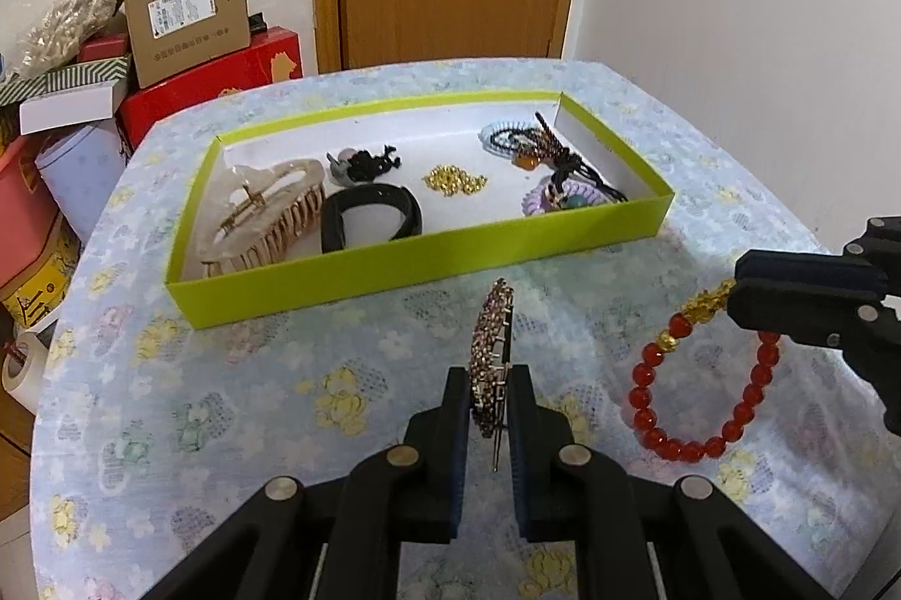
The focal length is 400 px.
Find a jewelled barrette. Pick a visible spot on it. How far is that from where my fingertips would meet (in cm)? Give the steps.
Where the fingertips would meet: pixel (485, 377), depth ≈ 13.1 cm
Jewelled barrette: pixel (490, 348), depth ≈ 11.9 cm
Ahead = object depth - fingertip depth = 11.9 - 13.1 = -1.2 cm
Right of the fingertips ≈ 0.2 cm
Down from the fingertips ≈ -1.2 cm
Distance = √(ahead² + right² + down²) = √((-1.2)² + 0.2² + (-1.2)²) = 1.7 cm
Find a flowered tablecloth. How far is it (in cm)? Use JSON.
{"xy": [201, 413], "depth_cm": 13.3}
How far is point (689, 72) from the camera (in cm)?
107.0
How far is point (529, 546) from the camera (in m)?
0.12
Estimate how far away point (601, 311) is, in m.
0.19
